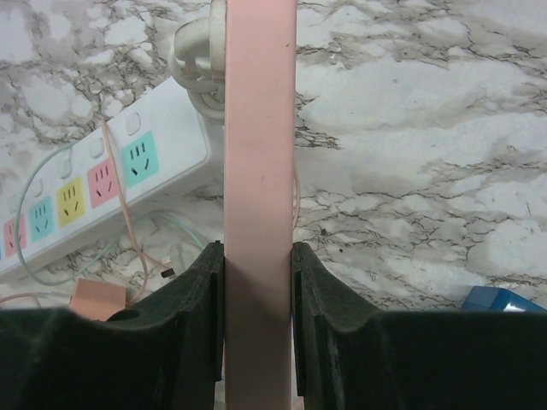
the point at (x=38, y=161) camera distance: 38 centimetres.
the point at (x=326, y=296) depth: 9 centimetres.
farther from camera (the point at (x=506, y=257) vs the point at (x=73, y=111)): The point at (x=73, y=111).
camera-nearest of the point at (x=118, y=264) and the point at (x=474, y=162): The point at (x=474, y=162).
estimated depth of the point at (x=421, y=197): 29 centimetres.
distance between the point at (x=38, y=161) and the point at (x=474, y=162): 46 centimetres.
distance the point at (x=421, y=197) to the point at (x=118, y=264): 29 centimetres.
